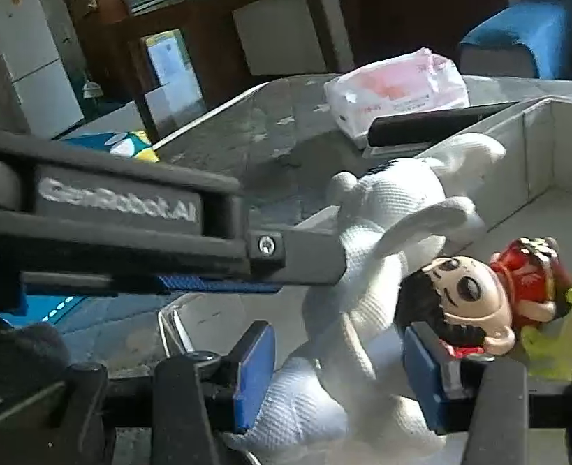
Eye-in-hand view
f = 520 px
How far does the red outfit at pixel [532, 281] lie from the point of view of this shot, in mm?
210 millimeters
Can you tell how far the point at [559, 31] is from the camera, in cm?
118.0 centimeters
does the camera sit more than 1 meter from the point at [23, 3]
yes
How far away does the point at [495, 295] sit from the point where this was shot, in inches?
8.2 inches
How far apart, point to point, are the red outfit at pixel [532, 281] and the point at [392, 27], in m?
2.404 meters
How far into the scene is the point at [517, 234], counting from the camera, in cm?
30.2 centimeters
